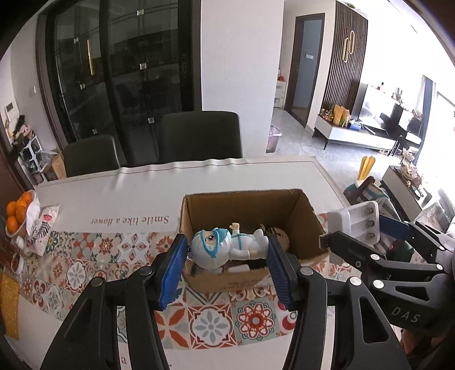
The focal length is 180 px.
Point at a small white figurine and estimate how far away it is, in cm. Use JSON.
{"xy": [212, 248], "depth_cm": 10.1}
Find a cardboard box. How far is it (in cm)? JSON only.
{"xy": [286, 210], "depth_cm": 36.5}
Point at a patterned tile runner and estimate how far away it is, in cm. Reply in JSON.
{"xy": [198, 320], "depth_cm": 27.9}
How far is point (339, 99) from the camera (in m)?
1.93
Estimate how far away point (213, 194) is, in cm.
31.3
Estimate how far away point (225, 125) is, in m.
0.73
